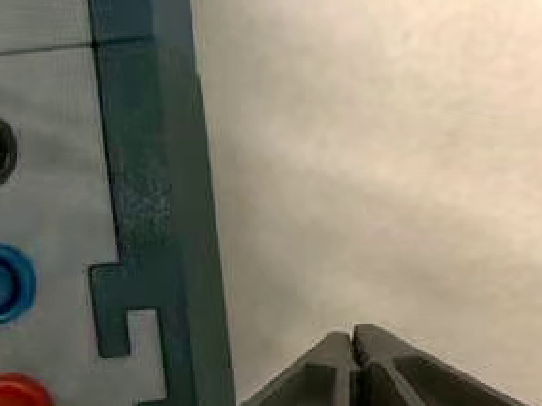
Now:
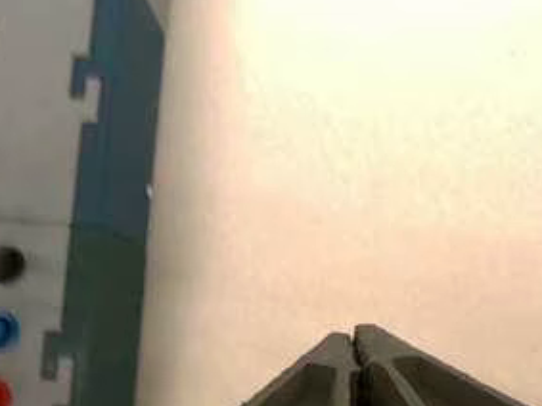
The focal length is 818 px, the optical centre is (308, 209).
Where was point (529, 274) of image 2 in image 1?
out of view
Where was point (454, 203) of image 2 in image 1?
out of view
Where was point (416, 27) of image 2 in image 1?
out of view
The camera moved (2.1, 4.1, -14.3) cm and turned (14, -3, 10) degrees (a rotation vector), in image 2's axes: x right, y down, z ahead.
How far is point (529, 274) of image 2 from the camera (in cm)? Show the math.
In image 1: out of view, so can't triangulate
Depth ≈ 36.1 cm
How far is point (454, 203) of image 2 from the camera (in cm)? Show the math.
In image 1: out of view, so can't triangulate
Depth ≈ 36.7 cm
